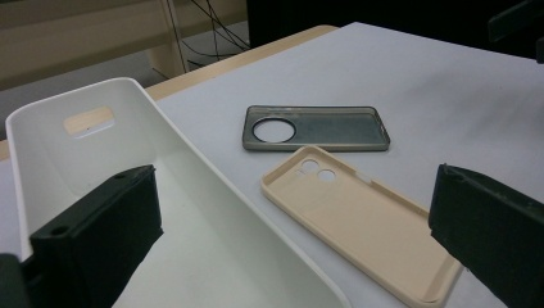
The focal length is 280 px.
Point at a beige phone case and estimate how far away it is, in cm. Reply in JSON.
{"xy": [362, 217], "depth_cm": 24.2}
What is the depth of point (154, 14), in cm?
149.7
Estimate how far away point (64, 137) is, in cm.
24.9
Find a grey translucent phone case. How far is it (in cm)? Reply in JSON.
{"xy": [315, 128], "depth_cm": 33.9}
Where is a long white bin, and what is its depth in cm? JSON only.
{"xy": [182, 200], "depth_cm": 26.2}
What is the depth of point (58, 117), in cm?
23.8
